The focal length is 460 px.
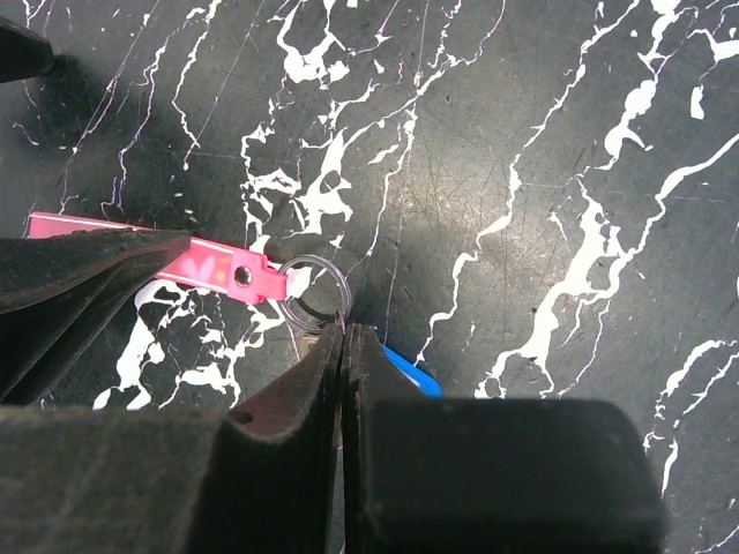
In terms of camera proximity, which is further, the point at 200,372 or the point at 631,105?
the point at 200,372

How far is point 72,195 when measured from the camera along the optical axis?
0.184 meters

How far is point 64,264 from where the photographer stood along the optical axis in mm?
109

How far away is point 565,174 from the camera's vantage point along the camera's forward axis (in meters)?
0.165

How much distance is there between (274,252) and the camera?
177mm

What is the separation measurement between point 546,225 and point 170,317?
5.96 inches

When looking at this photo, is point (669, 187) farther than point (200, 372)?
No

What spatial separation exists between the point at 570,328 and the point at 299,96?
0.135 meters

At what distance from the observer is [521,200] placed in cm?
16.7

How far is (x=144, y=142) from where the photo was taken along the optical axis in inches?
7.05

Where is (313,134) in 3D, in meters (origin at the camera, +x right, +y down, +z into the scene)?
(-0.022, -0.056, 0.173)

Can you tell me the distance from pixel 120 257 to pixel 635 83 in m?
0.181

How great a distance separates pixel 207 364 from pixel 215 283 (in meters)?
0.035

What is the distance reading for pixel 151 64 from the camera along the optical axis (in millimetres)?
177

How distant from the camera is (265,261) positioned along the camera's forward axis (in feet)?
0.568

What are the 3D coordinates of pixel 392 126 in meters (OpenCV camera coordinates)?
(0.008, -0.058, 0.170)

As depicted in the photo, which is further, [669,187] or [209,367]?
[209,367]

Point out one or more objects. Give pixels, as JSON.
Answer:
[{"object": "keyring", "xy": [310, 278]}]
